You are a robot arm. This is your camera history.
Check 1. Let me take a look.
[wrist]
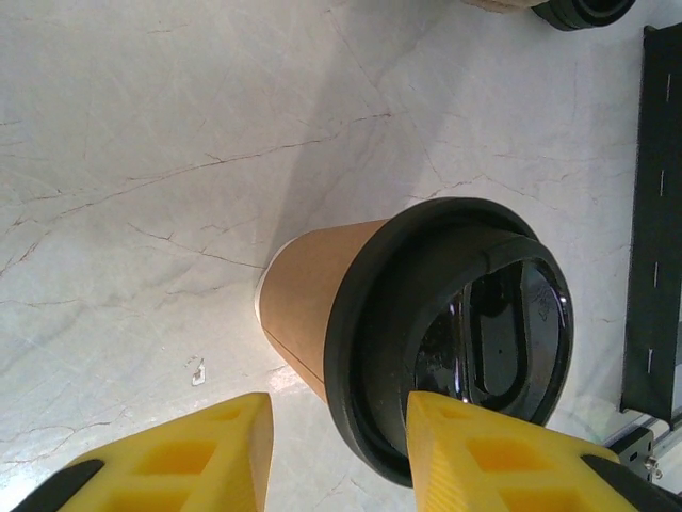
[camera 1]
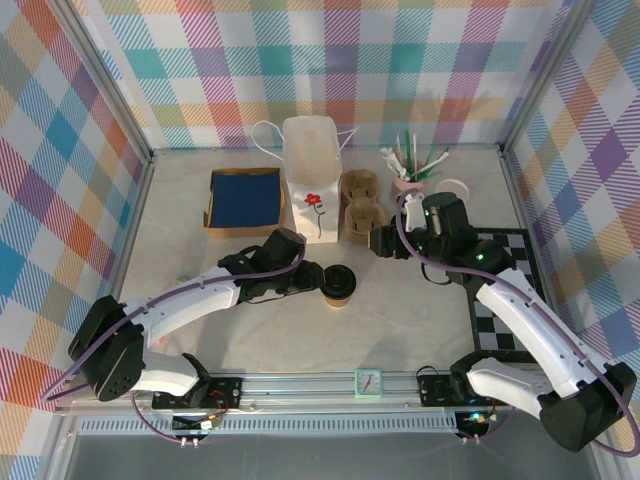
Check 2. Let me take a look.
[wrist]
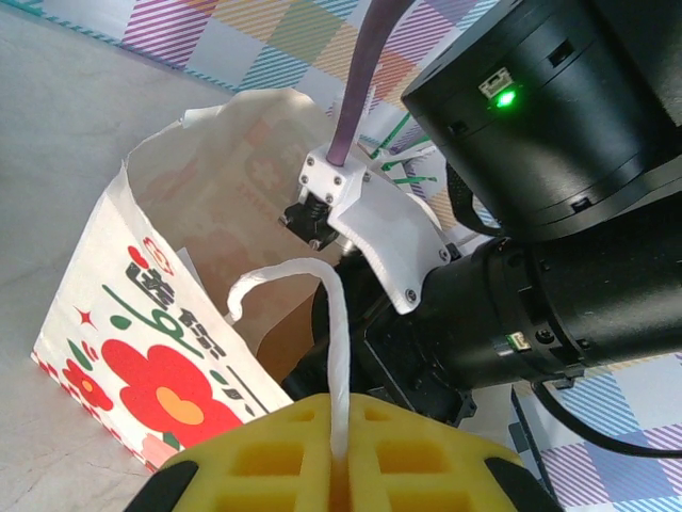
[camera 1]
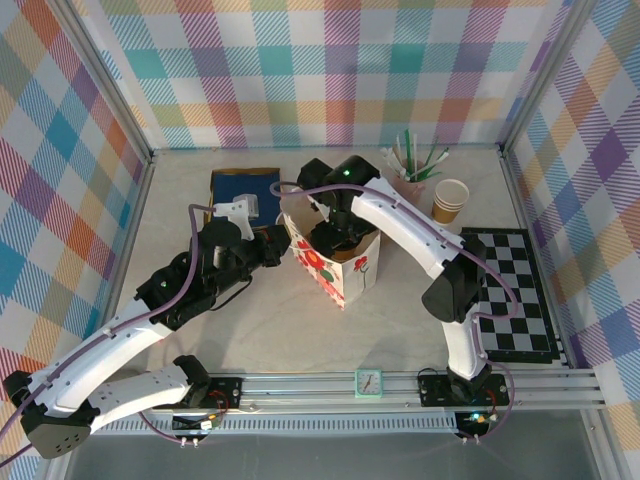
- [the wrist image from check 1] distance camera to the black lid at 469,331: 11 centimetres
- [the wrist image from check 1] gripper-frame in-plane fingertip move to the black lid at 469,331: Right: 3 centimetres; up: 1 centimetre
